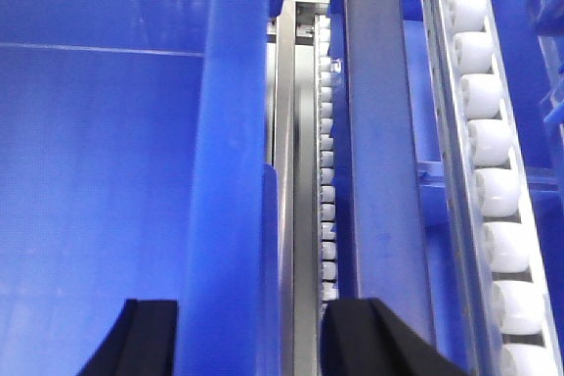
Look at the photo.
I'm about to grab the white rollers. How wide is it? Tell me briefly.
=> About 2.5 cm.
